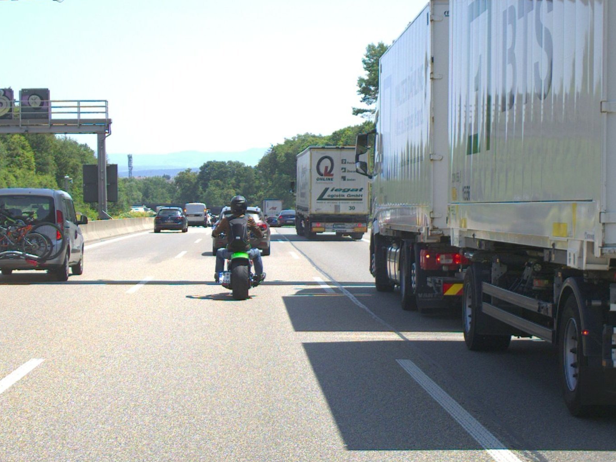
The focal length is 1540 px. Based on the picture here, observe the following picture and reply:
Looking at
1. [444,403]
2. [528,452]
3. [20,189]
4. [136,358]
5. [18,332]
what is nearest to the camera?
[528,452]

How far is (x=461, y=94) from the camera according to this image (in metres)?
18.0

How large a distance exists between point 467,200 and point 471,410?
6.72 meters

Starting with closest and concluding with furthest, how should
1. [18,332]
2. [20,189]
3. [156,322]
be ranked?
[18,332], [156,322], [20,189]

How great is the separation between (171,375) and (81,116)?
67.0 meters

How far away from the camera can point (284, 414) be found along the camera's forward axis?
36.7 feet

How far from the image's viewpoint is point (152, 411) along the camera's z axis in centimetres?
1136

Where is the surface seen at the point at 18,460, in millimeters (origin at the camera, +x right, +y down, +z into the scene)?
(-1730, 1360, 9148)

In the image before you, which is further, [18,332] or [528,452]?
[18,332]

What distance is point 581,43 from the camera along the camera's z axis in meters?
10.7

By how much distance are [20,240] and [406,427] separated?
1896 centimetres

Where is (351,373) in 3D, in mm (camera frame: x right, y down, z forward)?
(390, 1284, 13965)

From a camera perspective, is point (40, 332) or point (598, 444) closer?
point (598, 444)

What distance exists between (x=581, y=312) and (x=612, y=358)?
259 centimetres

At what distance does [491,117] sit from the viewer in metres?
15.0

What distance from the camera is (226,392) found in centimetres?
1253

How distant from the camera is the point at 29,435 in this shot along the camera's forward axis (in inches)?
398

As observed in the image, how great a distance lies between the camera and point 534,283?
48.4ft

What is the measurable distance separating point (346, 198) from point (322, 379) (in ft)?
167

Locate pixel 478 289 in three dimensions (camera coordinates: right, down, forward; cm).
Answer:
(198, 67, 1800)

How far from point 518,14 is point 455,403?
11.9 feet

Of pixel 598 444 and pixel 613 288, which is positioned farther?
pixel 613 288

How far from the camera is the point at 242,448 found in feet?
32.0
